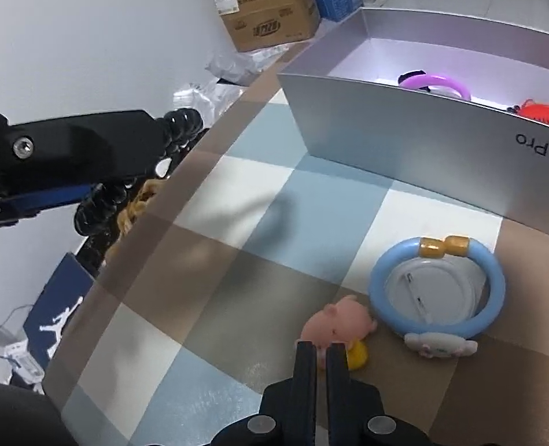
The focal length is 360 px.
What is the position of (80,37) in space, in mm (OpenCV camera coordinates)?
(-525, -497, 749)

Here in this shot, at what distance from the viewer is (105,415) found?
16.8 cm

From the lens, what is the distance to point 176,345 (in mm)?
179

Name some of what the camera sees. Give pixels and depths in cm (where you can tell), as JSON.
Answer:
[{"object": "pink pig charm", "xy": [338, 322], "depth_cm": 14.3}, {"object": "blue ring toy", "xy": [437, 290]}]

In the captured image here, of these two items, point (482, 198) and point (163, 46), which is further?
point (163, 46)

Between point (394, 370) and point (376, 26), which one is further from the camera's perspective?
point (376, 26)

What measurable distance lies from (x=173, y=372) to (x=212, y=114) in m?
0.946

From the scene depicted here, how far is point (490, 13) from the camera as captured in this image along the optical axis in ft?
3.410

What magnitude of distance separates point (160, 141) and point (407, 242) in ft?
0.372

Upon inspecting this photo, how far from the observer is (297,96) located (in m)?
0.187

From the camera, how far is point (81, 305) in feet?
0.753

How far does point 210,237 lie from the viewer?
0.216m

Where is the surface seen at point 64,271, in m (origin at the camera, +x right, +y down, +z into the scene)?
(-0.547, 0.107, 0.801)

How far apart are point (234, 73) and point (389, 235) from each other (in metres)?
1.037

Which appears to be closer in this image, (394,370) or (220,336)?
(394,370)

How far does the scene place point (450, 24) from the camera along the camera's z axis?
178 mm

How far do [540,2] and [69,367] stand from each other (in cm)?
187.2

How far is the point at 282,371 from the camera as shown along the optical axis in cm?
15.0
